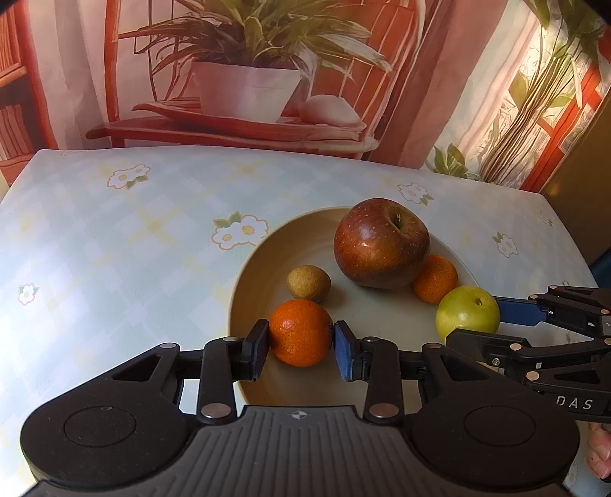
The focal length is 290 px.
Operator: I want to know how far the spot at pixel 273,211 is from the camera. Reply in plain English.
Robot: The depth of the spot at pixel 273,211 is 0.244 meters.
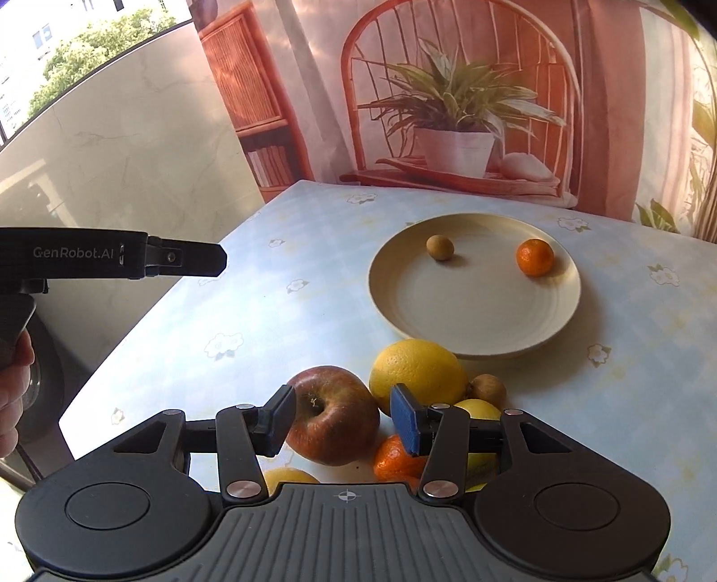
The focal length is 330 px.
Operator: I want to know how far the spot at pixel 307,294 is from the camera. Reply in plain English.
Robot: The depth of the spot at pixel 307,294 is 0.367 meters.
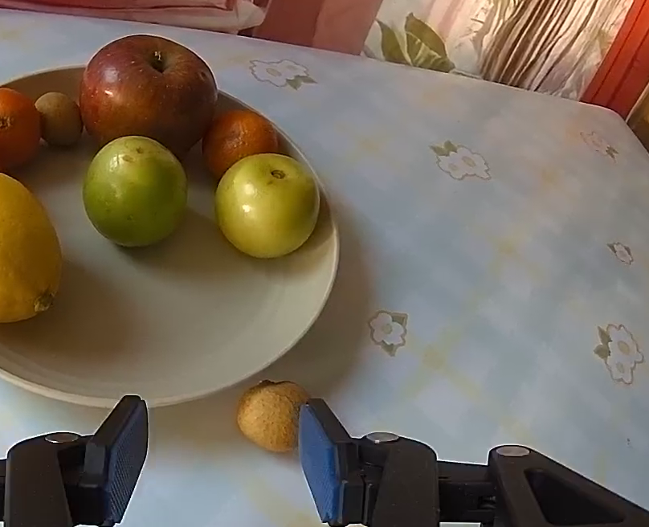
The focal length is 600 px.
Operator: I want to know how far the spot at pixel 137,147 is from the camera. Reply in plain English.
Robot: The depth of the spot at pixel 137,147 is 0.229 meters.
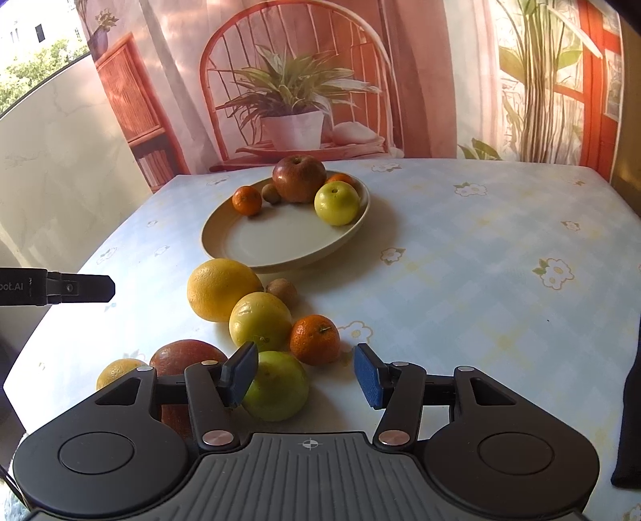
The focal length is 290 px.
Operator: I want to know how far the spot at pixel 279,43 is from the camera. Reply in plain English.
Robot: The depth of the spot at pixel 279,43 is 0.429 meters.
